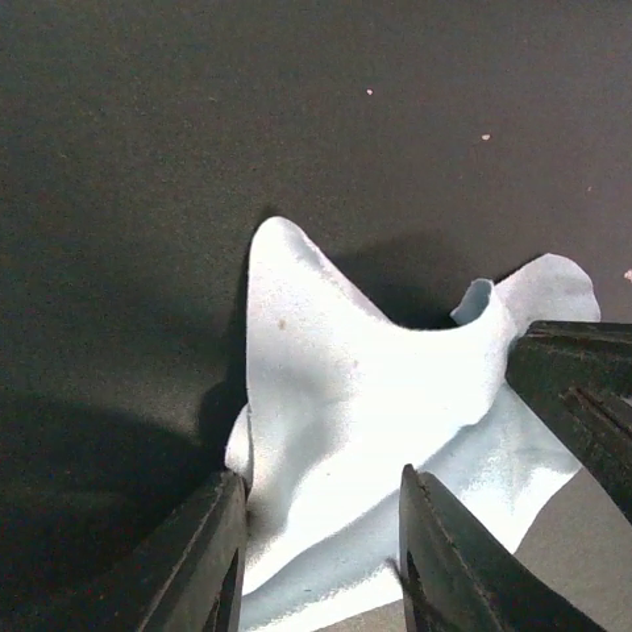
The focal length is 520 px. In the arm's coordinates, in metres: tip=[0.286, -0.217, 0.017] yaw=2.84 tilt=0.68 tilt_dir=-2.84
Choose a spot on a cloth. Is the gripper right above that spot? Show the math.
Cloth: pixel (356, 395)
Going straight down, the gripper lands at: (306, 487)
Error right in the image ≈ 0.011 m
Error up in the image ≈ 0.017 m
Image right, in the arm's axes = (cos(yaw), sin(yaw)) = (cos(2.84), sin(2.84)) = (-0.955, 0.297)
Image up, in the arm's axes = (-sin(yaw), cos(yaw)) = (-0.297, -0.955)
Move = error right · image right + error up · image up = 0.011 · (-0.955, 0.297) + 0.017 · (-0.297, -0.955) = (-0.016, -0.013) m
Target = tip + move = (0.286, -0.217) + (-0.016, -0.013) = (0.270, -0.230) m
Distance to move = √((-0.016)² + (-0.013)²) = 0.021 m
Lined up (within 0.02 m)? 0.021 ≥ 0.02, so no
